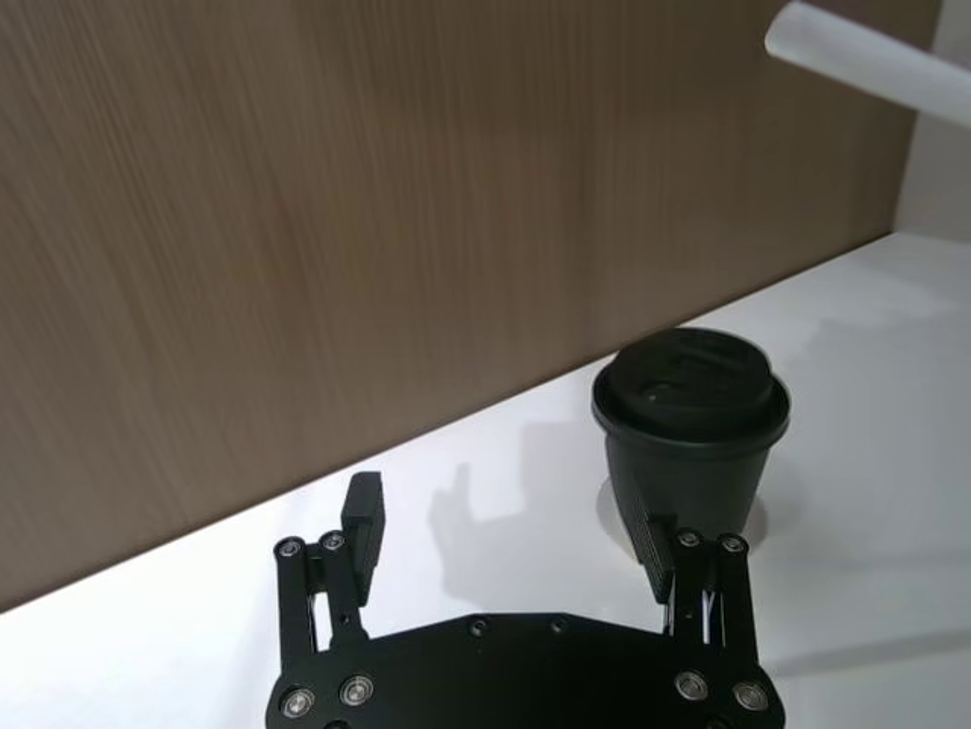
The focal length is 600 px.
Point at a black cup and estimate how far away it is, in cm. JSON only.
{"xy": [689, 401], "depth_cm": 24.9}
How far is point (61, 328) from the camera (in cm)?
29.4
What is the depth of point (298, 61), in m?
0.303
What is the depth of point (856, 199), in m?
0.609
